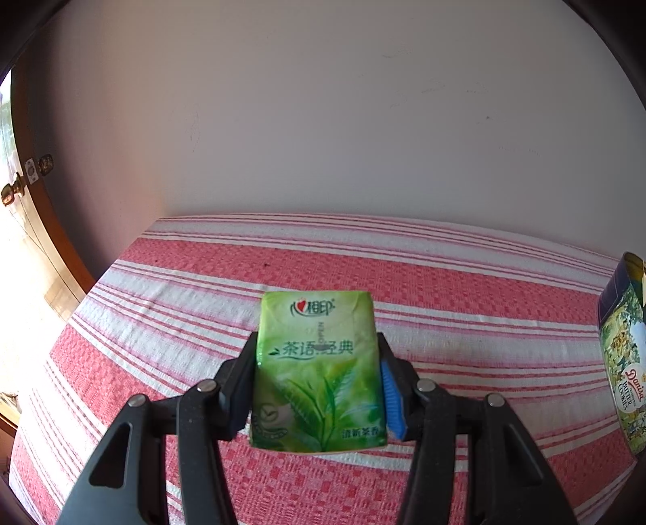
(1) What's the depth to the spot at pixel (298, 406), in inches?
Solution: 3.3
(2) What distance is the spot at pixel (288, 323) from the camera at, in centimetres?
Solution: 10.3
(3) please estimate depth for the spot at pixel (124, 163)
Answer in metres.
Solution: 0.305
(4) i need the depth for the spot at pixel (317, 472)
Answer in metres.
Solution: 0.100
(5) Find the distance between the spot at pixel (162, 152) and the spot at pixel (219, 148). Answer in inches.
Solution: 4.3
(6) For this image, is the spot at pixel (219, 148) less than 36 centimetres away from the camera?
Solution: yes
